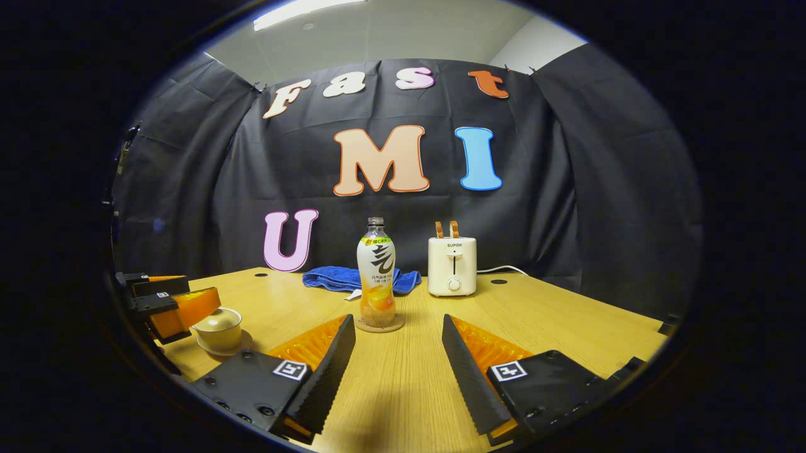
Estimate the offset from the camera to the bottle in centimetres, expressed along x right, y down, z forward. (-4.2, 2.9, 30.7)
